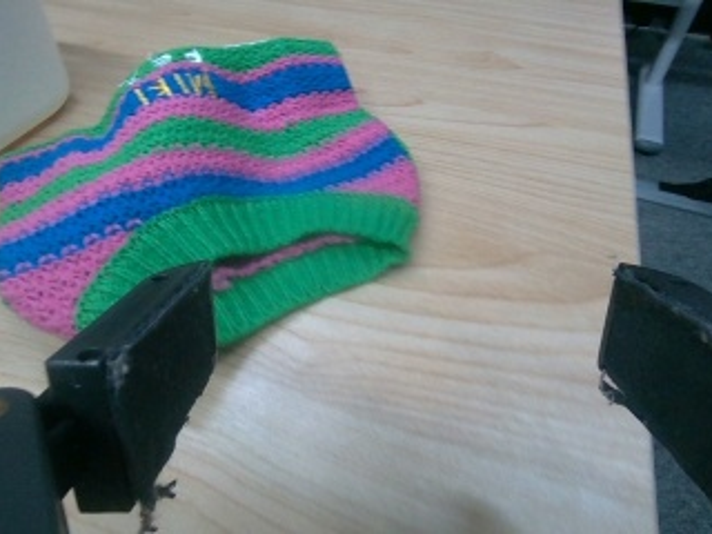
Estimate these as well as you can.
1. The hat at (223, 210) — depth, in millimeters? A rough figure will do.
164 mm
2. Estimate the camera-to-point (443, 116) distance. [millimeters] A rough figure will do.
251 mm
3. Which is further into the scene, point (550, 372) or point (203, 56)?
Point (203, 56)
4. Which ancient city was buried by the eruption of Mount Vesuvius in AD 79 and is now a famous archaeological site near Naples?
The city was Pompeii.
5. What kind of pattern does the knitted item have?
It has wavy horizontal stripes in green, pink and blue.
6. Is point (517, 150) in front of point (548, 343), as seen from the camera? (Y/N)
N
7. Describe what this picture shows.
A colourful striped knitted hat lies on a light wooden table, with the black jaws of a gripper at the left and right and part of a whitish object at the upper left.
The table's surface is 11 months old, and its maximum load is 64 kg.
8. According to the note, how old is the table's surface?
The table's surface is 11 months old.
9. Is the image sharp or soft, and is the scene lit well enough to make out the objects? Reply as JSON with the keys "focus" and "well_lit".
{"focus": "soft", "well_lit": true}
